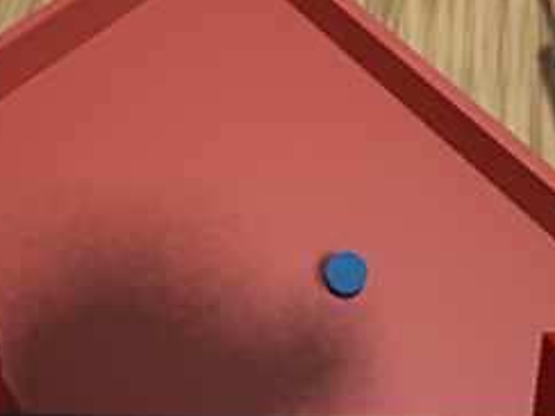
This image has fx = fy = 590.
From the lens, the tray at x=226, y=198 is about 23.6 centimetres away.
The Euclidean distance from the tray at x=226, y=198 to the cap at x=346, y=276 measures 5.9 centimetres.
The difference in camera distance, point x=87, y=28 minus the cap at x=346, y=276, is 4.8 centimetres.
The camera is separated from point x=435, y=280 by 22.3 centimetres.
Point x=151, y=82 is at a depth of 25.6 centimetres.
The picture puts point x=114, y=17 at a depth of 26.5 centimetres.
In this image, the depth of point x=321, y=405 is roughly 20.9 centimetres.
